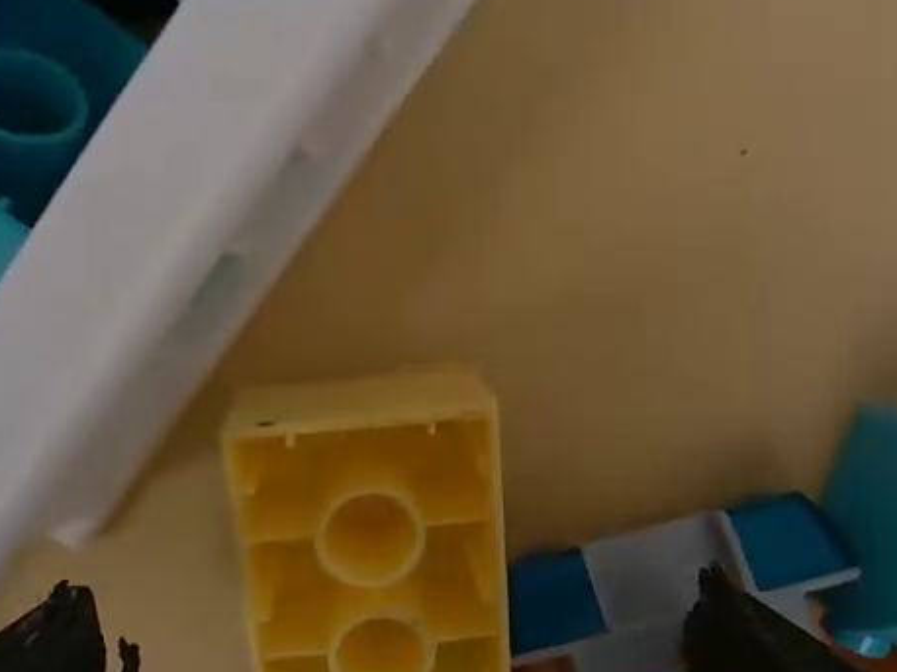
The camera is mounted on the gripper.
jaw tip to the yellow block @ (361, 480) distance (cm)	1.9
